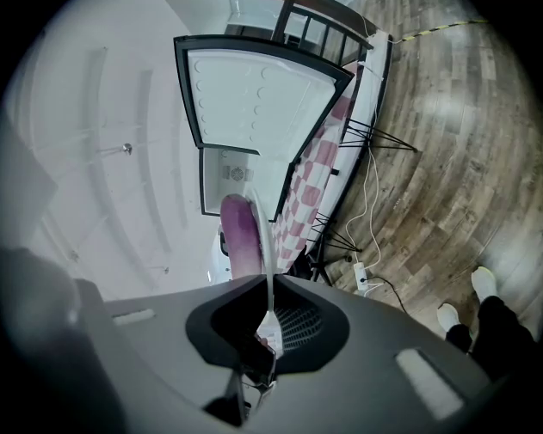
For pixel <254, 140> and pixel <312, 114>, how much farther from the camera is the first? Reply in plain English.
The offset in depth of pixel <254, 140> relative to pixel <312, 114> is 13.5 cm.

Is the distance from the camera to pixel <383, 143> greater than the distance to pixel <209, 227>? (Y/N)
N.

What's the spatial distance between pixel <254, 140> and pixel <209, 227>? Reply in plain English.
In the real scene, pixel <254, 140> and pixel <209, 227> are separated by 388.5 cm, point to point.

